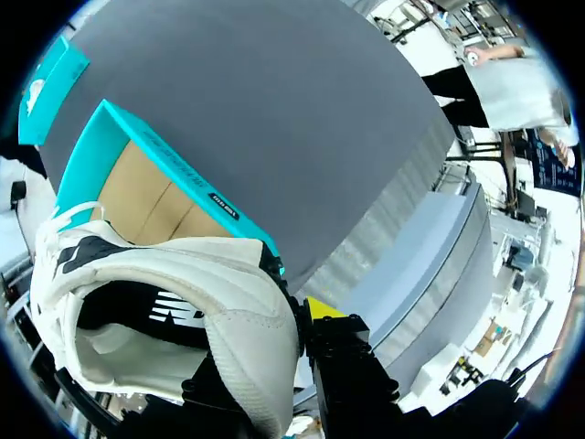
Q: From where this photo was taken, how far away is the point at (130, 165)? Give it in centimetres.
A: 27.0cm from the camera.
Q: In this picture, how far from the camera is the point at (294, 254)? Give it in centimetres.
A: It's about 38.6cm away.
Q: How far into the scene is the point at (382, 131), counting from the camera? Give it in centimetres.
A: The depth is 37.5cm.
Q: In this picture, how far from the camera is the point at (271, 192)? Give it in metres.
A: Roughly 0.351m from the viewpoint.
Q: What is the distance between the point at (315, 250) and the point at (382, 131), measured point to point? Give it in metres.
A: ~0.314m
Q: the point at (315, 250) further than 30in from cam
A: no
